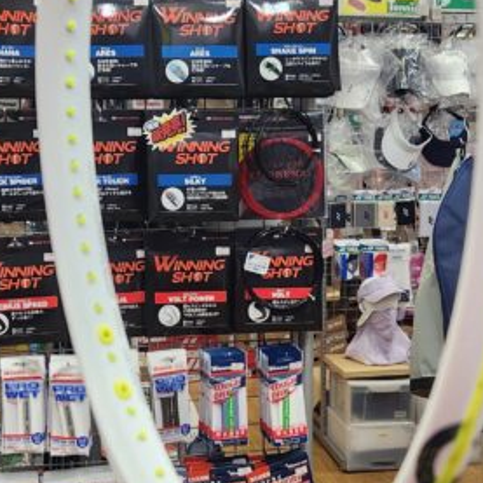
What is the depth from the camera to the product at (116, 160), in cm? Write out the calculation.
Edges: (118, 114), (120, 223)
Actual size across the view ≈ 16.4 cm
Apparent size = √((120 - 118)² + (223 - 114)²) = 109 px
Focal length ≈ 1190 px
Distance = focal length · actual size / apparent size = 1190 · 16.4 / 109 = 179.0 cm
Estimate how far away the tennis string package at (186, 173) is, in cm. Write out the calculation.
Edges: (192, 111), (192, 225)
Actual size across the view ≈ 17.2 cm
Apparent size = 225 - 111 = 114 px
Distance = focal length · actual size / apparent size = 1190 · 17.2 / 114 = 179.5 cm
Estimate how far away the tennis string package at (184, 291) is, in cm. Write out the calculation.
Edges: (188, 232), (188, 336)
Actual size across the view ≈ 16.3 cm
Apparent size = 336 - 232 = 104 px
Distance = focal length · actual size / apparent size = 1190 · 16.3 / 104 = 186.5 cm
